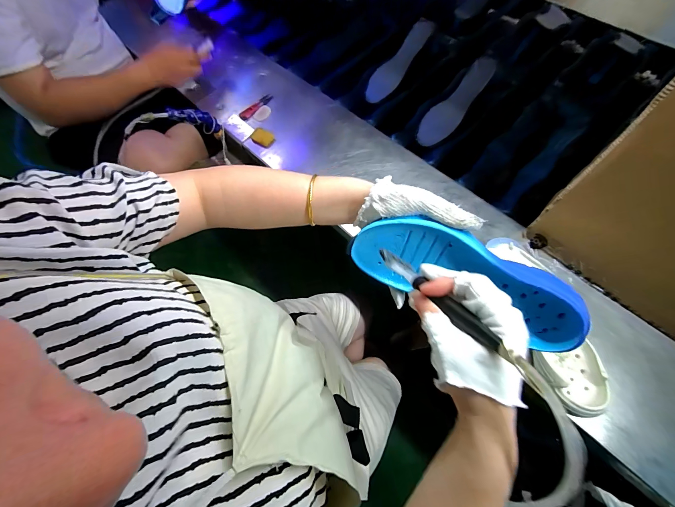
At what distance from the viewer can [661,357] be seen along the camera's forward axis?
47.2 centimetres

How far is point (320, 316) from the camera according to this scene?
661 mm

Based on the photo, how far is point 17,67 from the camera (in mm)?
638

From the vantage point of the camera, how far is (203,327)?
0.717ft

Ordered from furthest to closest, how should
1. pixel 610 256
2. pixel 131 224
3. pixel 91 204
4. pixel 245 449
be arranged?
pixel 610 256
pixel 131 224
pixel 91 204
pixel 245 449

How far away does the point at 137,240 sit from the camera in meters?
0.269

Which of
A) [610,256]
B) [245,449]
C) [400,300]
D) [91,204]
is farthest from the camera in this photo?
[610,256]

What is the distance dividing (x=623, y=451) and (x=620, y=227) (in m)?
0.322

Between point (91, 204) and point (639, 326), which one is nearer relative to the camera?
point (91, 204)

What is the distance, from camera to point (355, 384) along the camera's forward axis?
0.555 m

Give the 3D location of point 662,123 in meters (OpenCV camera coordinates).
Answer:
(0.349, -0.140, 0.322)

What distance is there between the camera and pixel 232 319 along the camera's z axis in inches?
10.05

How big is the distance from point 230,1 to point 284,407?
131.7cm

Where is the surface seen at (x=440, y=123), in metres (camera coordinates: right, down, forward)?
(0.247, -0.311, 0.716)

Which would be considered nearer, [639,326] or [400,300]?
[400,300]

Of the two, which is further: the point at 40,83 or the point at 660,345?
the point at 40,83

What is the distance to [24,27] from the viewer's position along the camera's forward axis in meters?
0.630

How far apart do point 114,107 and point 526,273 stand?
0.995m

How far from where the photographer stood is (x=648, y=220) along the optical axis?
414 mm

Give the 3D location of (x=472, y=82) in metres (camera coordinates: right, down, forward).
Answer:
(0.310, -0.393, 0.688)

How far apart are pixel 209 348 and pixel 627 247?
58.6 cm

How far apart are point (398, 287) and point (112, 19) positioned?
133.6cm

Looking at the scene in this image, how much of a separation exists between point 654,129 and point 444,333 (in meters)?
0.347
